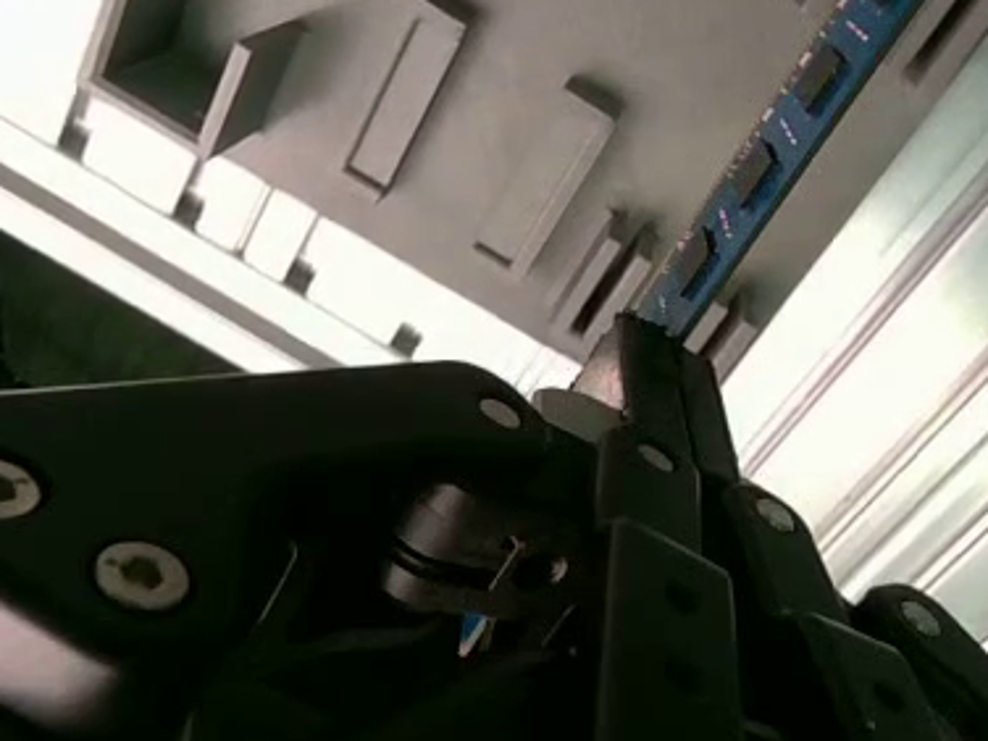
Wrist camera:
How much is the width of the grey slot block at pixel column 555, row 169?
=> Side to side, the width of the grey slot block at pixel column 555, row 169 is about 1.9 cm.
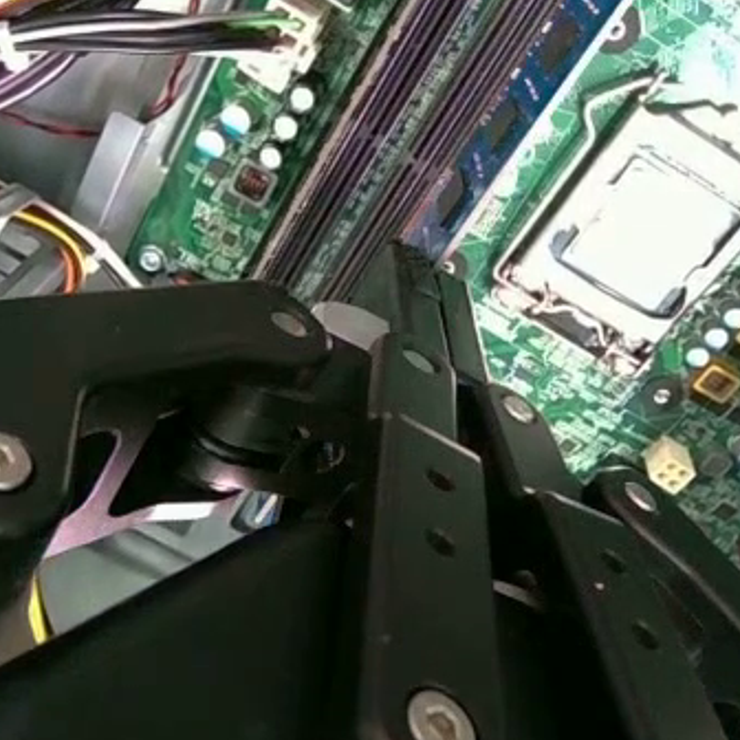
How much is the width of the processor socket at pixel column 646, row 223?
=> Side to side, the width of the processor socket at pixel column 646, row 223 is about 5.8 cm.
